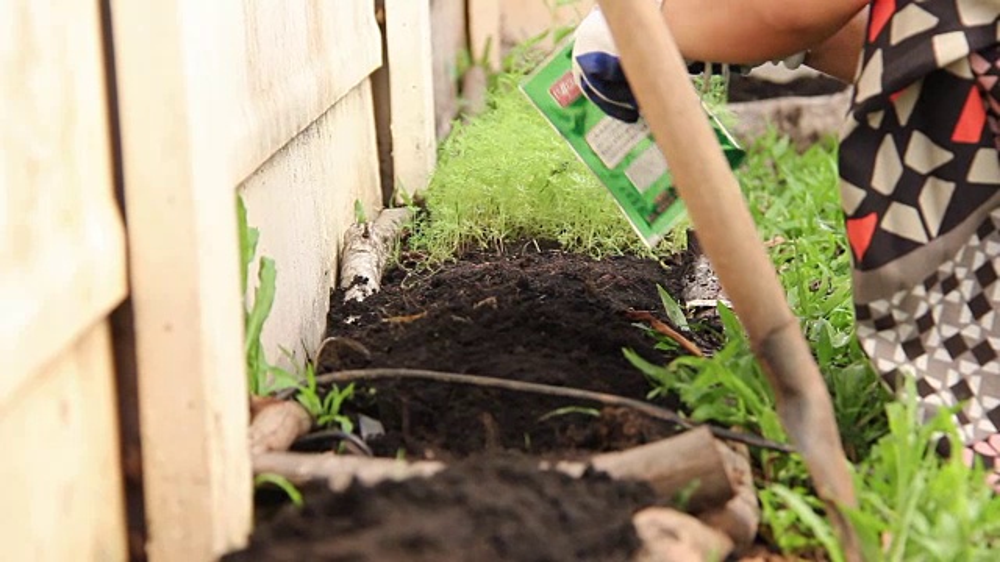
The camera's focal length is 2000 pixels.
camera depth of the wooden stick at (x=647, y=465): 6 feet.
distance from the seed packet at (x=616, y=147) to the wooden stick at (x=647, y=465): 2 feet.
